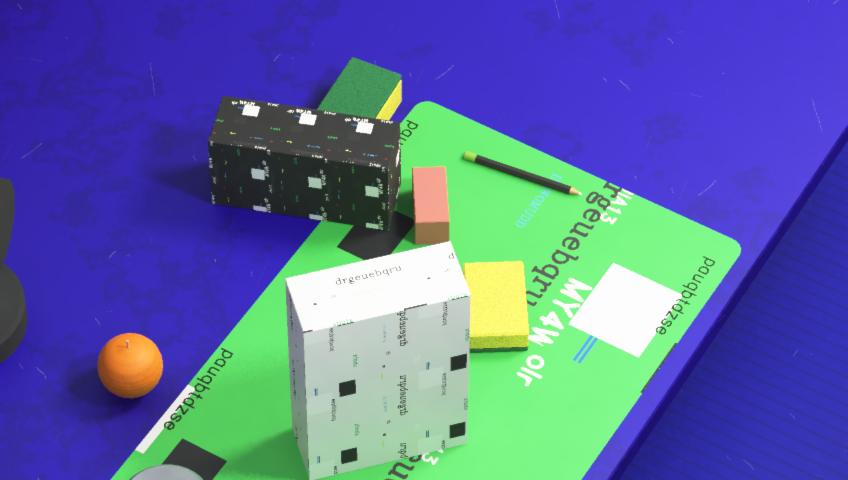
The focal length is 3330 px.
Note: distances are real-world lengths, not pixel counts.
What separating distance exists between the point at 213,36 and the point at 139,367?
0.471m

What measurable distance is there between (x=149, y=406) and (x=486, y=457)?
1.059 ft

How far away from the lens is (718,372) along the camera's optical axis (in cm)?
399.2

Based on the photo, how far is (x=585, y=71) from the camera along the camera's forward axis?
340.8 centimetres

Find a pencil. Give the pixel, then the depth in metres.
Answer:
(520, 173), 3.310 metres

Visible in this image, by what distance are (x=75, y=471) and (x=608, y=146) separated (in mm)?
648

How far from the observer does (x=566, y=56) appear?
3421mm

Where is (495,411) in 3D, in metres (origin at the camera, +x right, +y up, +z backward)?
(0.067, -0.162, -3.134)

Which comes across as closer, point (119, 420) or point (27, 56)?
point (119, 420)

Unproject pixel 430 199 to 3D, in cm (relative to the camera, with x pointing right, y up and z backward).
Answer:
(0.6, 4.0, -325.2)

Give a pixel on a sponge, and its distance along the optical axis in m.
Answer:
(497,306), 3.177 m

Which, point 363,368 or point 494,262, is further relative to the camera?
point 494,262

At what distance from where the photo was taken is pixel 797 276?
4.086m

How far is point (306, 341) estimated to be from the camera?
9.575 ft

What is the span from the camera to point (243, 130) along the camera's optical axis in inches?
127.13

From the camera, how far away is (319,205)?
3.262 m

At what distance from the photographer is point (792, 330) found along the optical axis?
4.033 m

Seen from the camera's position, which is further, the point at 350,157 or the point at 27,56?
the point at 27,56

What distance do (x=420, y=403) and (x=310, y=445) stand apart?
10.8cm
